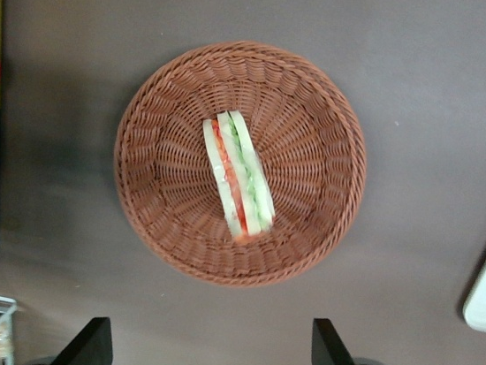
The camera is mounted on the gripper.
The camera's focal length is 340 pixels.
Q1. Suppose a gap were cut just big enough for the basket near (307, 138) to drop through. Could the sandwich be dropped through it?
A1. yes

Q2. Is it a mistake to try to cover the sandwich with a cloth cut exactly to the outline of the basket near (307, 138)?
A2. no

